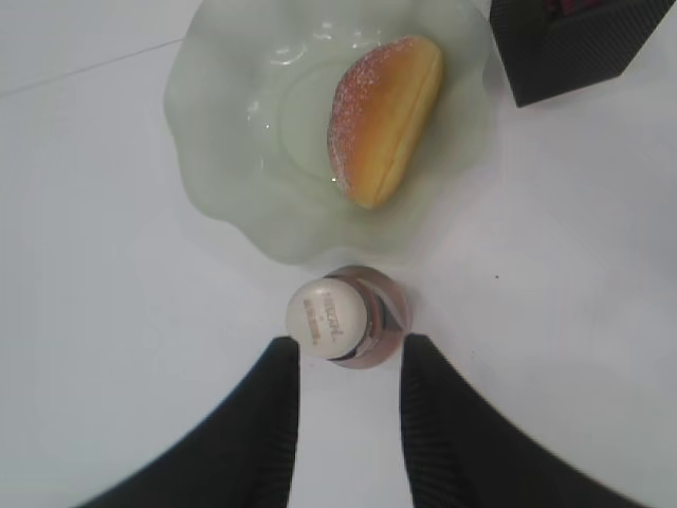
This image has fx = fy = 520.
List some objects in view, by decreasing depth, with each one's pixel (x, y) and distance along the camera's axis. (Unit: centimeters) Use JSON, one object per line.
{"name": "pale green bowl", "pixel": [251, 85], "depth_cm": 39.2}
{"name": "bread roll", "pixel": [382, 106], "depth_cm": 32.0}
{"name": "black box", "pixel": [545, 55], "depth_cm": 29.3}
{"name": "jar with white lid", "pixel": [355, 316], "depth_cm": 20.6}

